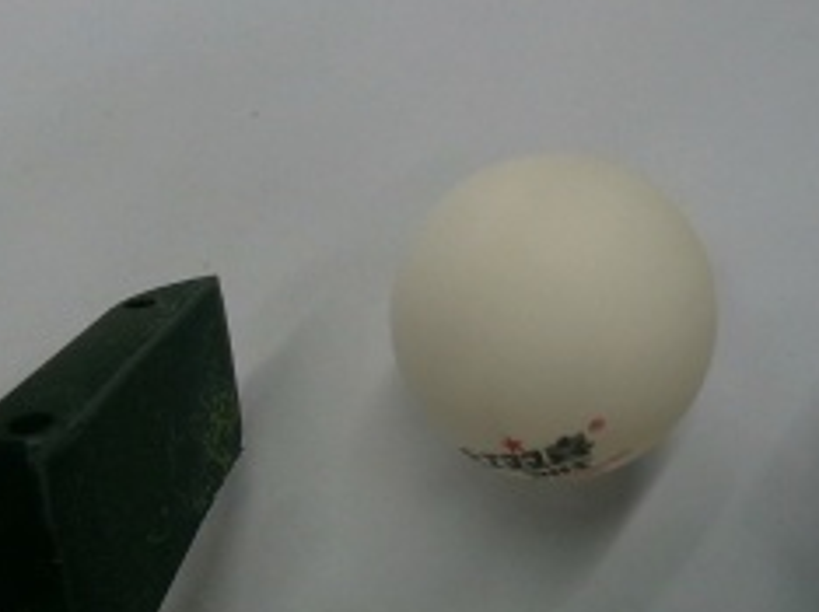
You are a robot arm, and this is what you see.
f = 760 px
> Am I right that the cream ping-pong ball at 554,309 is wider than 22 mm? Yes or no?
Yes
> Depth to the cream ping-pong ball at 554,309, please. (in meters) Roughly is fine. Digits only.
0.08
